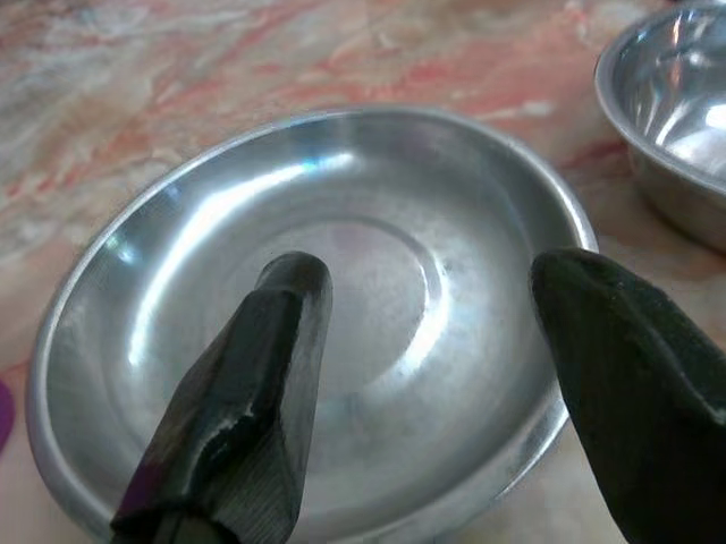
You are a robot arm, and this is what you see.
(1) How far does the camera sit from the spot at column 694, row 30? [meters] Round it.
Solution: 0.17 meters
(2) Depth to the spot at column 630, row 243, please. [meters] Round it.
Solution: 0.16 meters
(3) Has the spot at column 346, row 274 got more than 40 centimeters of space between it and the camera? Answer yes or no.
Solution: no
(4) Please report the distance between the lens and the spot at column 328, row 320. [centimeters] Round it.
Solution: 10 centimeters
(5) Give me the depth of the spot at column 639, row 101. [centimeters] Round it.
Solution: 17 centimeters
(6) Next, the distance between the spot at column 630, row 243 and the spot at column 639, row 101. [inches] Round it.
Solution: 2 inches
